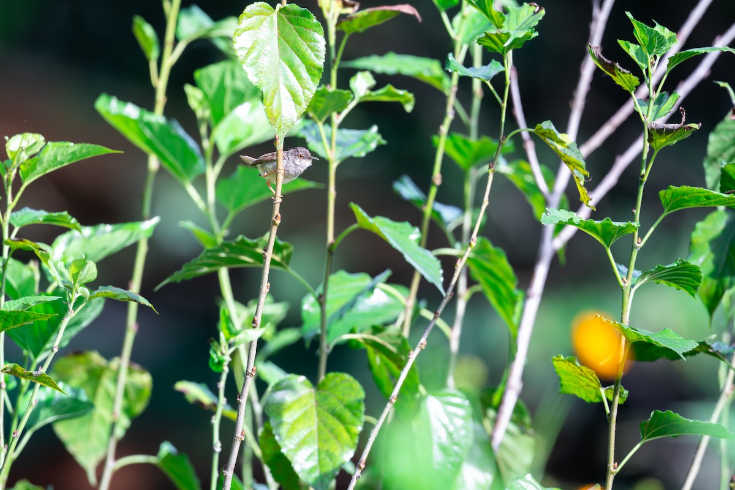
So how far away from us is the small gray bird in this picture? Give it in cm. 105 cm
How long is the green leaf seen at column 232, row 258, as best you can tell? Give it in cm. 18 cm
depth from camera for the green leaf seen at column 232, row 258
Give it in cm. 129 cm
